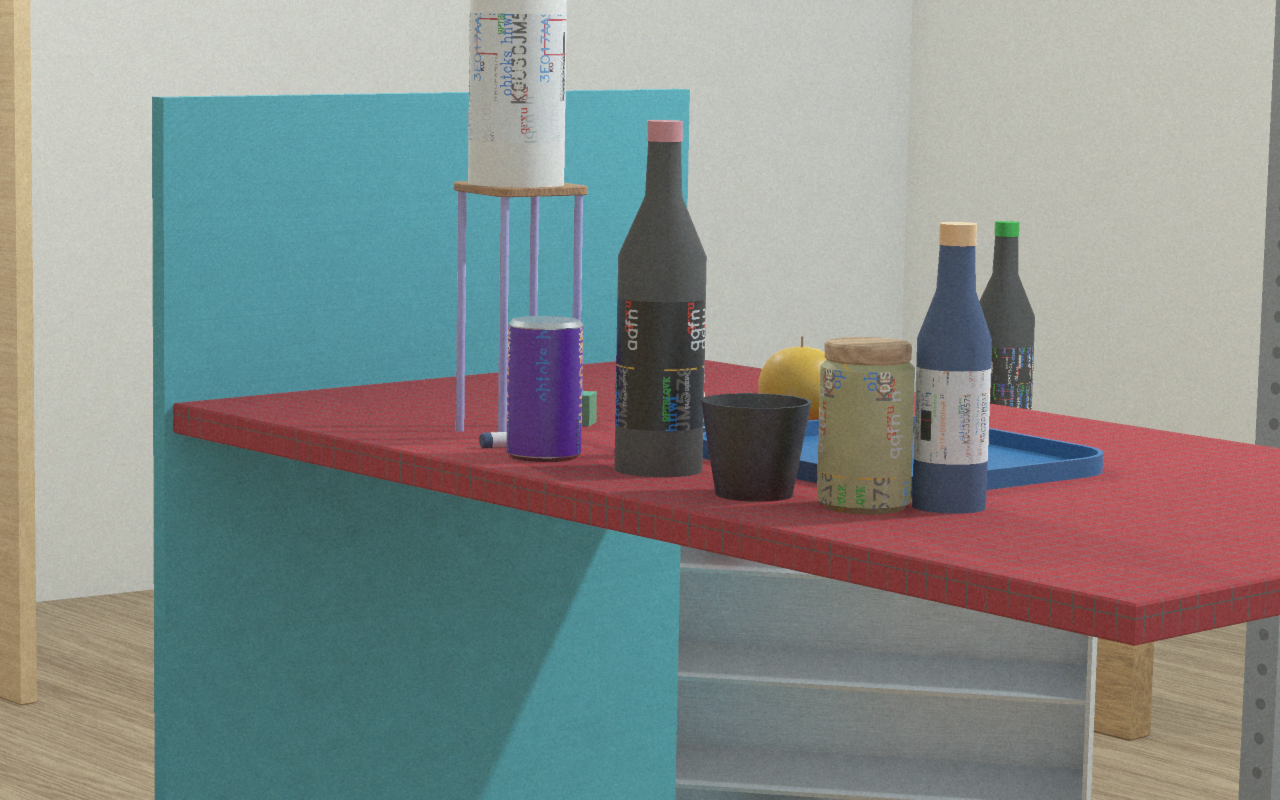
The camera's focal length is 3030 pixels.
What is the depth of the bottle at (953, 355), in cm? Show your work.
Actual span ≈ 23.3 cm
Endpoints: (948, 513), (958, 222)
Span in pixels = sqrt((958 - 948)^2 + (513 - 222)^2) = 291 px
Depth = focal length * actual span / span in pixels = 3030 * 23.3 / 291 = 242.6 cm
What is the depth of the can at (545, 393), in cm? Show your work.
Actual span ≈ 12.7 cm
Endpoints: (545, 316), (545, 461)
Span in pixels = 461 - 316 = 145 px
Depth = focal length * actual span / span in pixels = 3030 * 12.7 / 145 = 265.4 cm
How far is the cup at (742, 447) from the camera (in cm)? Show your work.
Actual span ≈ 7.6 cm
Endpoints: (708, 447), (801, 447)
Span in pixels = 801 - 708 = 93 px
Depth = focal length * actual span / span in pixels = 3030 * 7.6 / 93 = 247.6 cm
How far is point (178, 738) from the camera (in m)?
3.019
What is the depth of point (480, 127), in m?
2.739
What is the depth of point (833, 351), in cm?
241.8
